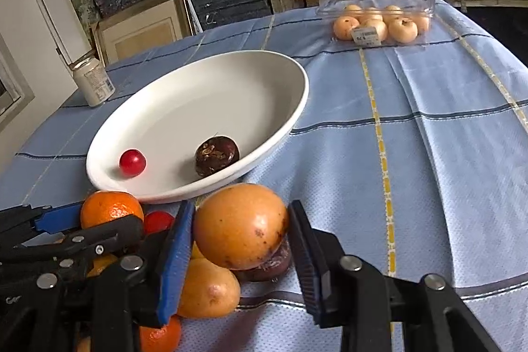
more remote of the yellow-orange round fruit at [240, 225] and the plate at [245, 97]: plate
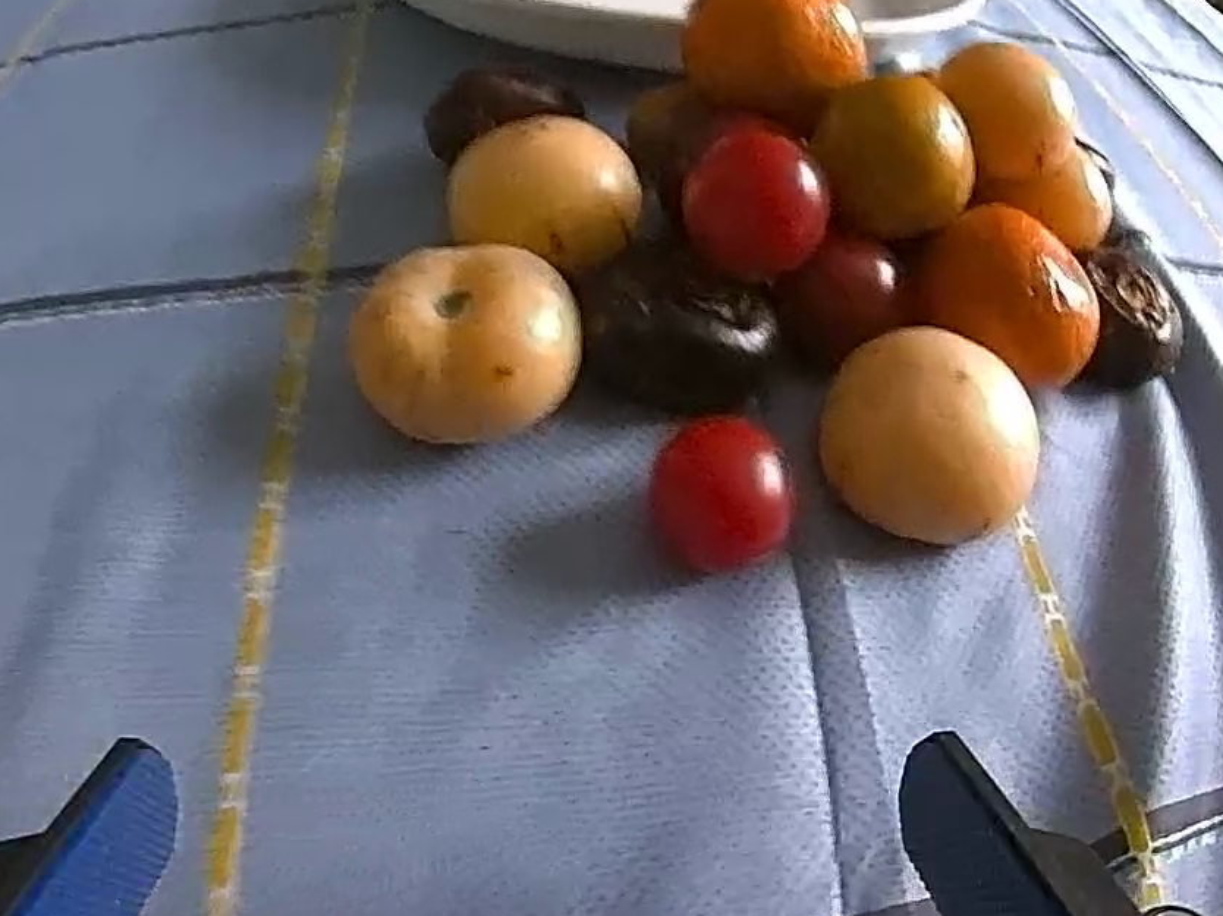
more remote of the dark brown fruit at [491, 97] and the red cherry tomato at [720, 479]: dark brown fruit
